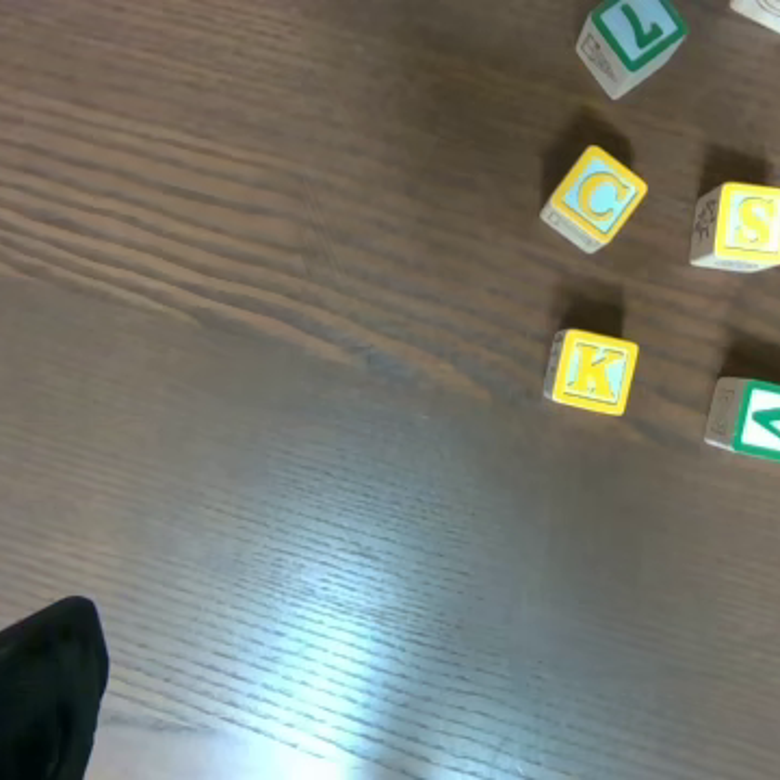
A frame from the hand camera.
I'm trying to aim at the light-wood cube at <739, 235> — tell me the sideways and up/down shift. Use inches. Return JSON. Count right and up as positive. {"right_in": 4.7, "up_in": 0.2}
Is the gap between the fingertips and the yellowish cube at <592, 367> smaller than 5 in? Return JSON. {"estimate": false}
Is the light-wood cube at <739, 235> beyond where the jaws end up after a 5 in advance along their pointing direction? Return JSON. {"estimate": true}
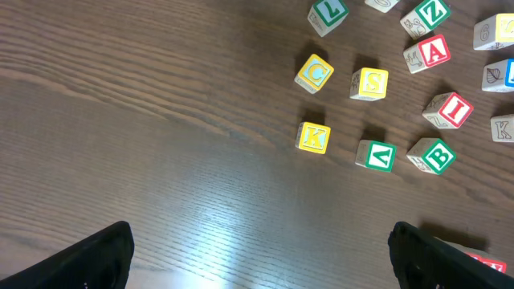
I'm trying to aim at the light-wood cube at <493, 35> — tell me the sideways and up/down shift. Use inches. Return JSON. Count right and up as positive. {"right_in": 10.1, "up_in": 2.2}
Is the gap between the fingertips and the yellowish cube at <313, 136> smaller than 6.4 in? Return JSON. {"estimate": false}
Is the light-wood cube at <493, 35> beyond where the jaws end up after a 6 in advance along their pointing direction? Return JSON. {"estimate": true}
